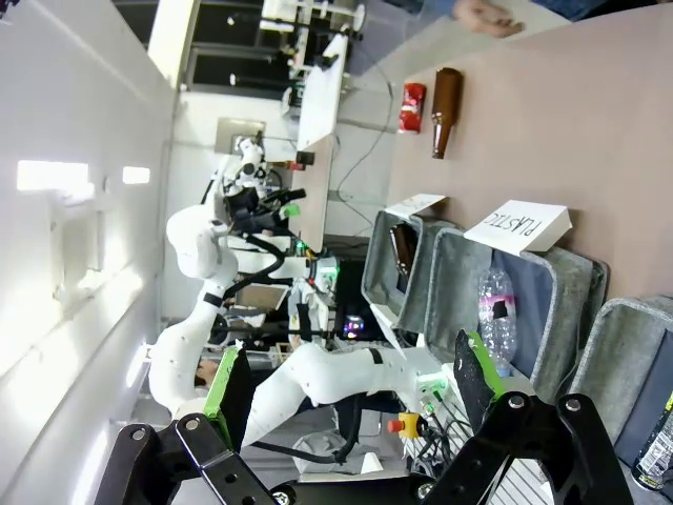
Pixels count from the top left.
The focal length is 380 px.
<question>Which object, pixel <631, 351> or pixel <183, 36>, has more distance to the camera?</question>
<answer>pixel <183, 36></answer>
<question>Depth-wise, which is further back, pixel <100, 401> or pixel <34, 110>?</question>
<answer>pixel <100, 401></answer>
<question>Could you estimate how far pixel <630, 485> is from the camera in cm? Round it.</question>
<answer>~28 centimetres</answer>
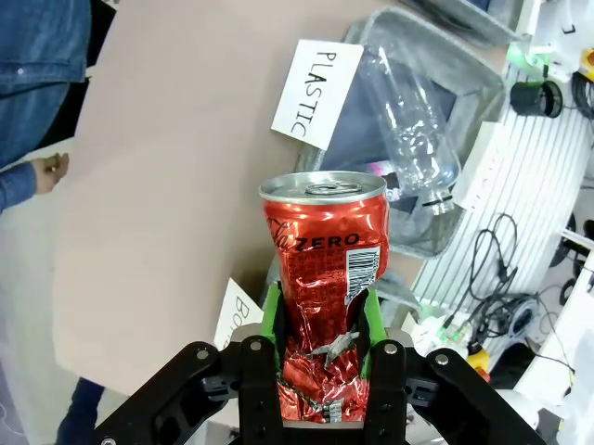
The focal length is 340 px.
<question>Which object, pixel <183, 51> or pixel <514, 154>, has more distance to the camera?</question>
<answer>pixel <514, 154></answer>
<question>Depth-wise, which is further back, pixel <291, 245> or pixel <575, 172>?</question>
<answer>pixel <575, 172></answer>
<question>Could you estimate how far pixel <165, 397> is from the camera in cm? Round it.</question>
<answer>~8 centimetres</answer>
